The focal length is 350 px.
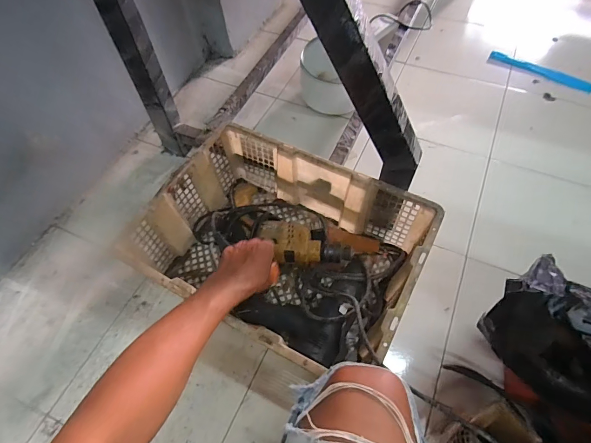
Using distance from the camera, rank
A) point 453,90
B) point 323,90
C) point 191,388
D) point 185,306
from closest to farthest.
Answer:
1. point 185,306
2. point 191,388
3. point 323,90
4. point 453,90

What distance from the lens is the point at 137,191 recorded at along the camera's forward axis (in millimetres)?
851

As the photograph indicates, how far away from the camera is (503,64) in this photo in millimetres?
1069

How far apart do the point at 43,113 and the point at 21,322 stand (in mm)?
430

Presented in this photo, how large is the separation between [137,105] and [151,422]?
2.588 feet

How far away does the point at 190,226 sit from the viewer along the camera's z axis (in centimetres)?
76.3

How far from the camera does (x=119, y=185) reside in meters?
0.855

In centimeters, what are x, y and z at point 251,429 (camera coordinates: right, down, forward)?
(-7.5, 35.2, 60.0)

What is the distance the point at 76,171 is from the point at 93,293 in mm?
295

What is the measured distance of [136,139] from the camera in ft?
3.051

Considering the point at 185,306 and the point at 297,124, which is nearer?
the point at 185,306

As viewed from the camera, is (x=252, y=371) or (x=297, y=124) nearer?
(x=252, y=371)

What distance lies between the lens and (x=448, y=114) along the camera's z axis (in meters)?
0.978

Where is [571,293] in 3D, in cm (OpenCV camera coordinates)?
(32.7, 8.5, 41.9)

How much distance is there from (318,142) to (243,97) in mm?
220

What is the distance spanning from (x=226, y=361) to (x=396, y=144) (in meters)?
0.486

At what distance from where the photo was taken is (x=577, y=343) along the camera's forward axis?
0.489 m

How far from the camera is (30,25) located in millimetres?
672

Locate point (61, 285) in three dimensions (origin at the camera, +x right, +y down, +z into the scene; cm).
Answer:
(-49.6, 13.6, 75.0)

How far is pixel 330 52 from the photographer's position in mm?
500

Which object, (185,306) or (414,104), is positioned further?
(414,104)

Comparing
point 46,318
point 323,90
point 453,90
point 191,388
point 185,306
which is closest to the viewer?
point 185,306

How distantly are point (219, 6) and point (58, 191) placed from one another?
2.131 ft
